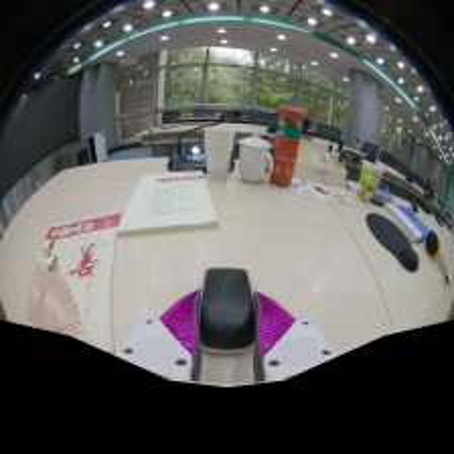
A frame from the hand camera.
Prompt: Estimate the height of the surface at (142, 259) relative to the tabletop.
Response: 0.0 cm

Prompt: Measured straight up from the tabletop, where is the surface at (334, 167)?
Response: 5.7 cm

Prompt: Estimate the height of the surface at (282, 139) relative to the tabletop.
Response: 13.2 cm

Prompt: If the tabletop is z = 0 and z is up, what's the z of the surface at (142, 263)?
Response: 0.0 cm

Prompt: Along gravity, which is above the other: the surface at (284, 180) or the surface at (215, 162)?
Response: the surface at (215, 162)

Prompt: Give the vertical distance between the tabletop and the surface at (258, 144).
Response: 11.0 cm

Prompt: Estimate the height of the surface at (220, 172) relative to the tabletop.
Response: 2.4 cm

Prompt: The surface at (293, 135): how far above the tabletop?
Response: 14.7 cm

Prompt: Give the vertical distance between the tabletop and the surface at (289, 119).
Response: 18.8 cm

